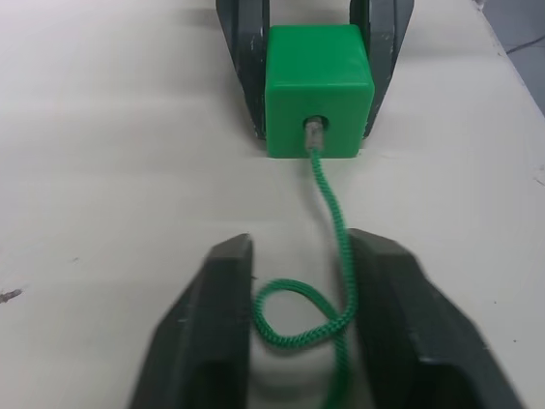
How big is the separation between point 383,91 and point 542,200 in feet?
0.182

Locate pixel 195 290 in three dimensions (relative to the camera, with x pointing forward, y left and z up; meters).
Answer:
(0.070, 0.014, -0.016)

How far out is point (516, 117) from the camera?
0.422 ft

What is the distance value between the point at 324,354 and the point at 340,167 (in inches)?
2.21

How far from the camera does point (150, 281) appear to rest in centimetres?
9.8

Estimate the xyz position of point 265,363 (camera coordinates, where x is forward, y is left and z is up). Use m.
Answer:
(0.086, 0.002, -0.036)

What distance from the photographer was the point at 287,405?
0.266 feet

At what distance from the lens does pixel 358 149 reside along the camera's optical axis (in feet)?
0.384

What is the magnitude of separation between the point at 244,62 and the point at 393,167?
56 mm

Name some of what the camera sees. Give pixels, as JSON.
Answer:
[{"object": "lace", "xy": [350, 270]}]

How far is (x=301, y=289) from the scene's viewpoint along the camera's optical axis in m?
0.095

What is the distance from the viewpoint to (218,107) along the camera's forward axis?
0.133 metres

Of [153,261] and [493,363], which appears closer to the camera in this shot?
[493,363]

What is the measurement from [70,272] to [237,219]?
48 millimetres

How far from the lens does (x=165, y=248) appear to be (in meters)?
0.103

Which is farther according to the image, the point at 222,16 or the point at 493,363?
the point at 222,16

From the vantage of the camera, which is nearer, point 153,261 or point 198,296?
point 198,296

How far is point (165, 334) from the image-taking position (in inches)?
2.54
